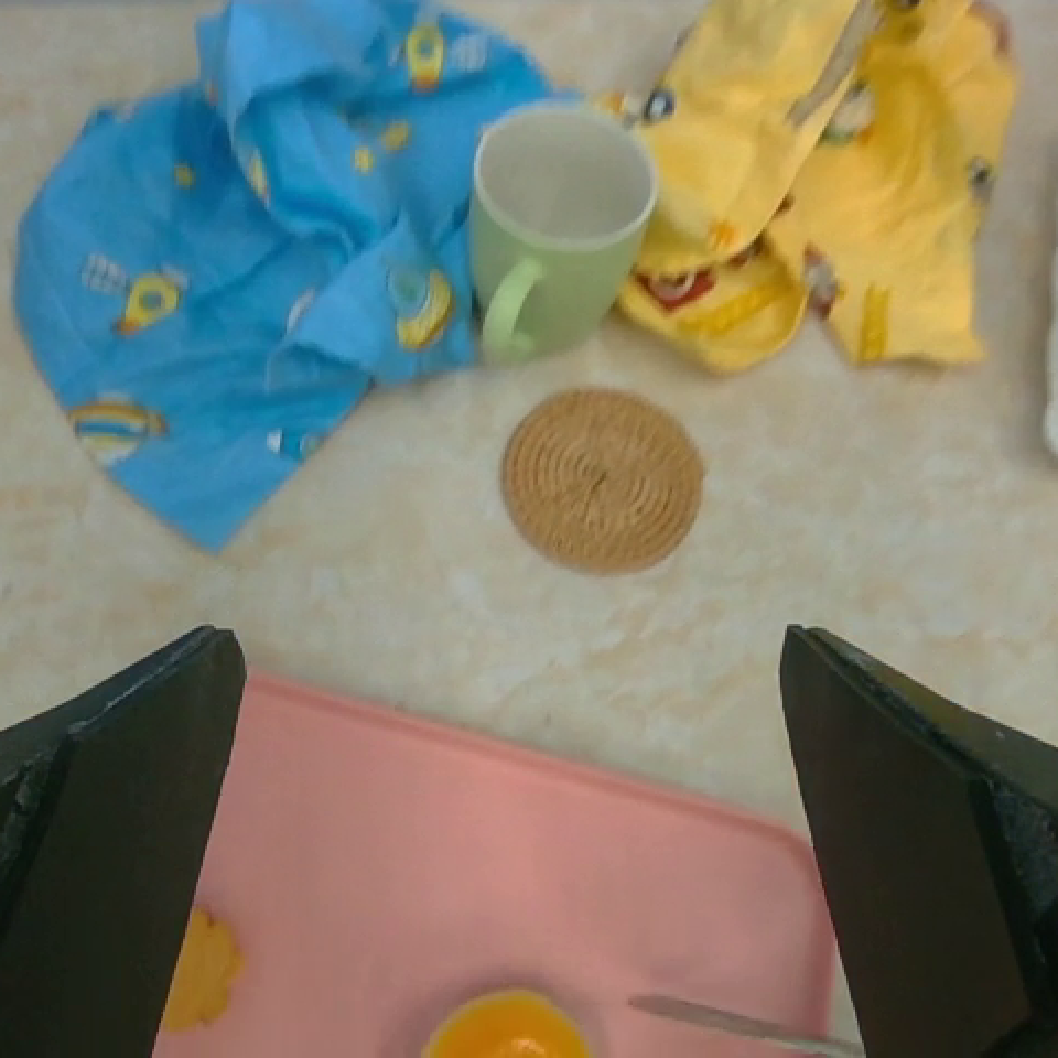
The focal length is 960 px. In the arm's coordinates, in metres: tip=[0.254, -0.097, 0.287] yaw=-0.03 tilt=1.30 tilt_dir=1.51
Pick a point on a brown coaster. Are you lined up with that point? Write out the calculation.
Brown coaster: at (602, 479)
Spot straight below the gripper: (445, 850)
Offset right in the image ≈ 0.071 m
Offset up in the image ≈ 0.173 m
Image right, in the arm's axes = (cos(yaw), sin(yaw)) = (cos(-0.03), sin(-0.03)) = (1.000, -0.030)
Image up, in the arm's axes = (-sin(yaw), cos(yaw)) = (0.030, 1.000)
Move = offset right × image right + offset up × image up = 0.071 × (1.000, -0.030) + 0.173 × (0.030, 1.000) = (0.076, 0.171) m
New position = tip + move = (0.254, -0.097) + (0.076, 0.171) = (0.330, 0.074) m
Distance to move = √(0.076² + 0.171²) = 0.187 m
Lined up (within 0.02 m)? 0.187 ≥ 0.02, so no
